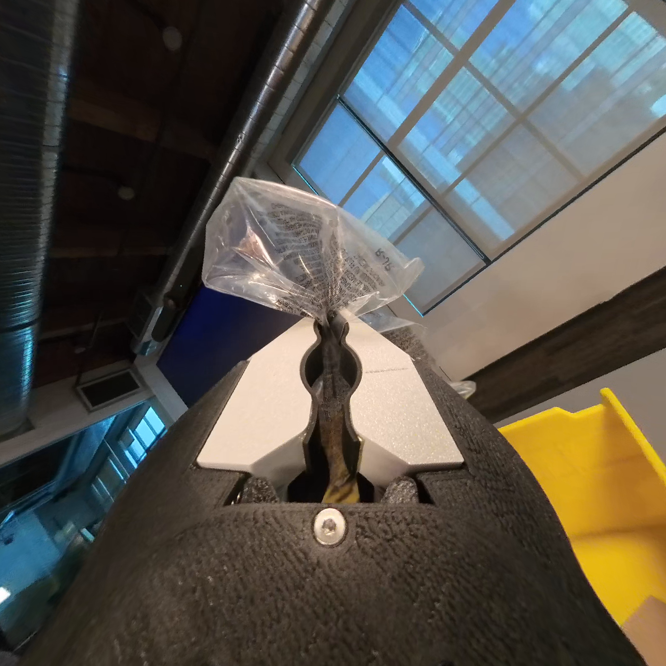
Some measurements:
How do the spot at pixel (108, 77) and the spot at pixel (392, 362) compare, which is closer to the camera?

The closer one is the spot at pixel (392, 362).

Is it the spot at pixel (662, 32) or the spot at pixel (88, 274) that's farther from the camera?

The more distant is the spot at pixel (88, 274).

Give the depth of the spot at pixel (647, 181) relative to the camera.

That's 1.8 meters.

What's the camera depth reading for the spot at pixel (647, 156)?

It's roughly 1.8 meters from the lens.

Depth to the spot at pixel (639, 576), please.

0.2 meters or so.

